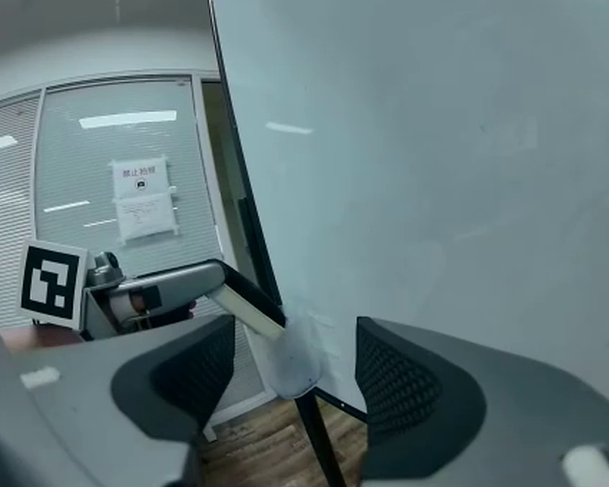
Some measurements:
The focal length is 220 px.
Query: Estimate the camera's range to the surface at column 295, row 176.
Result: about 23 cm
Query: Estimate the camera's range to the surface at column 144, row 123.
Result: about 103 cm
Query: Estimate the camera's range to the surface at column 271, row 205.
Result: about 28 cm
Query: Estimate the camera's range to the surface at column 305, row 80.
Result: about 18 cm
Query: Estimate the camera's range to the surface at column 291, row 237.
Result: about 26 cm
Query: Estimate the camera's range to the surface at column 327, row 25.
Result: about 14 cm
